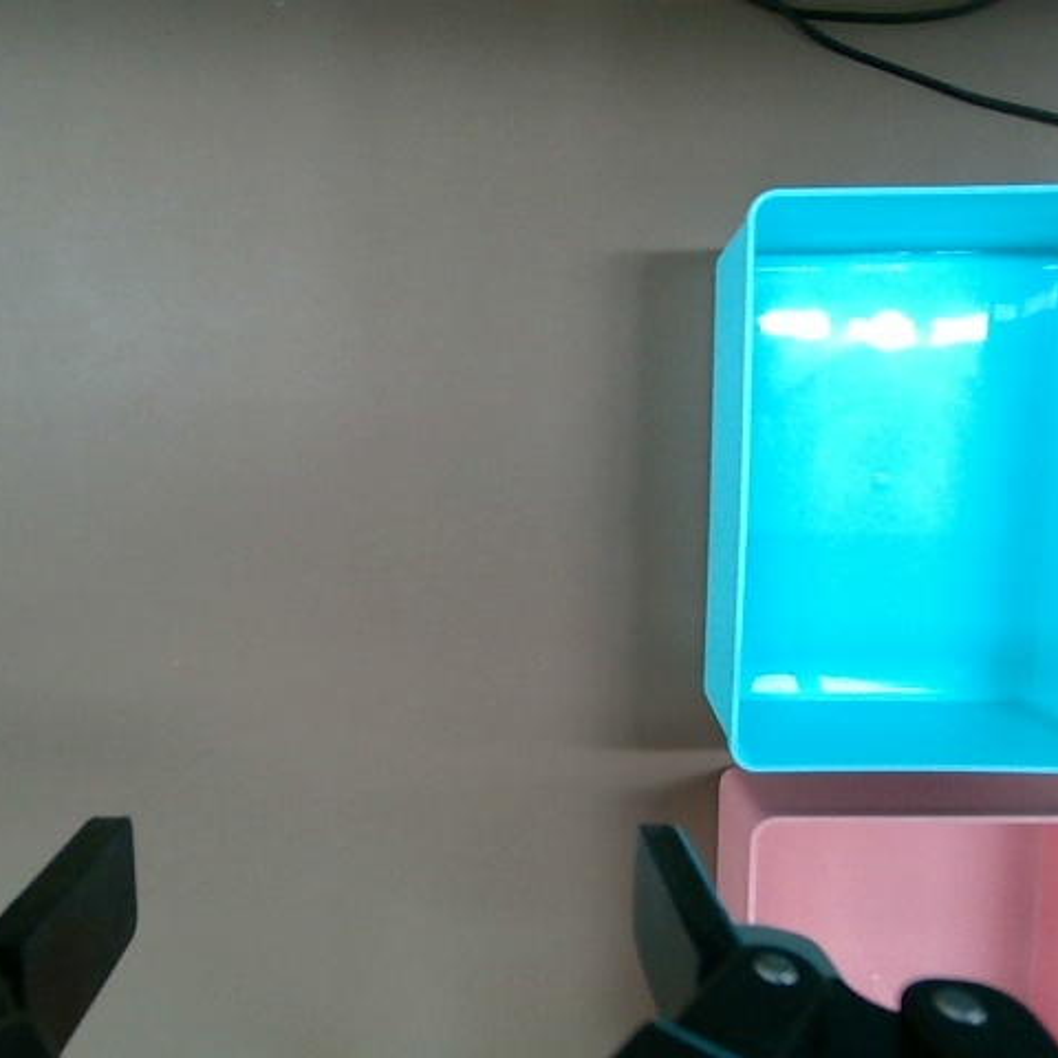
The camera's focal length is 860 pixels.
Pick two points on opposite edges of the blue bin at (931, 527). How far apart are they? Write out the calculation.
Physical span ≈ 31.6 cm
Opposite edges: (926, 188), (926, 768)
Span in pixels = 768 - 188 = 580 px
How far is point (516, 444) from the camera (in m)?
0.565
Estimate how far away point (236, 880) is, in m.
0.608
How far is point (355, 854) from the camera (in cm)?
60.2
